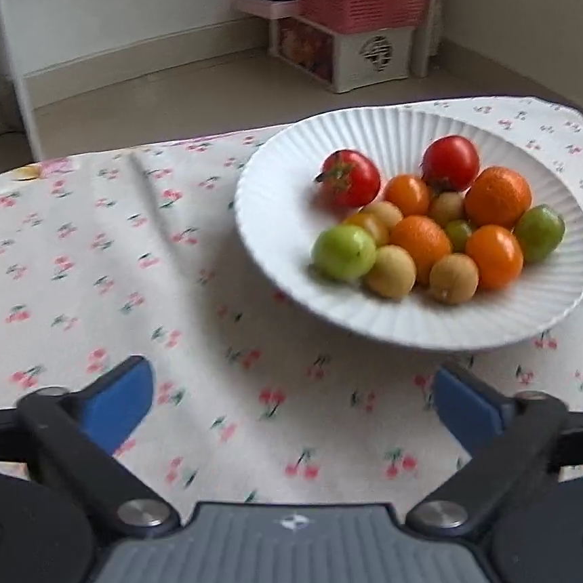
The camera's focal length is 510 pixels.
Is it true that the small round brown fruit at (453, 277) is anywhere but the right half of the image?
A. yes
B. no
B
Of two statements, 'the small round brown fruit at (453, 277) is left of the centre' and 'the small round brown fruit at (453, 277) is right of the centre', which is true, the second or the first?
A. the first
B. the second
B
